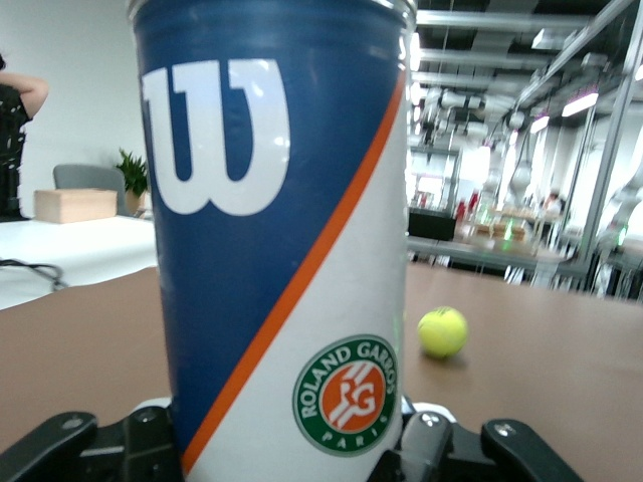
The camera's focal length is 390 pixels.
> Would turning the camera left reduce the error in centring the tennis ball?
No.
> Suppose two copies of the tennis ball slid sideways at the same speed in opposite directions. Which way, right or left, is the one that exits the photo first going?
Right.
